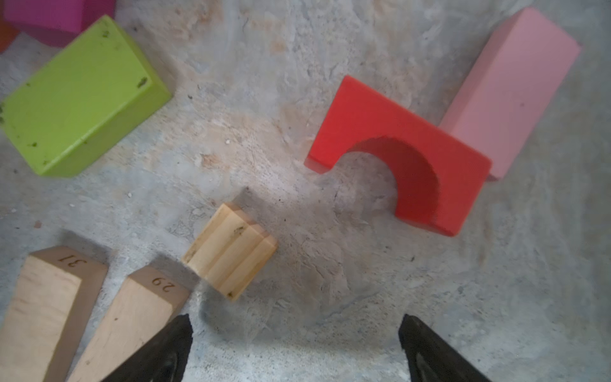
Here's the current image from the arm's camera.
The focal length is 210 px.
Operator: Ranking the objects by how close they appear to the image's bottom edge, closest first, does the magenta cube at pixel <54, 20> rank above the small ridged block at pixel <234, 247>?
Robot: no
Operator: Measuring horizontal pixel position from the image's left edge, is the magenta cube at pixel <54, 20> farther from that edge than the pink brick at pixel <529, 54>?
Robot: no
Operator: Which of the red arch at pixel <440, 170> or the small ridged block at pixel <234, 247> would a right-to-left scan of the image pass over second?
Robot: the small ridged block
Operator: Counting the small ridged block at pixel <234, 247> and the red arch, how many lie further left in the image than the red arch: one or none?
Robot: one
Operator: A person stands in front of the camera, facing it. Which of their hands, right or left, is farther from the pink brick at pixel <529, 54>?
Robot: right
Operator: If you guide a person sharing the camera's view toward the magenta cube at pixel <54, 20> by clock directions, with 12 straight ahead, is it closer to 3 o'clock or 9 o'clock?
Robot: 9 o'clock
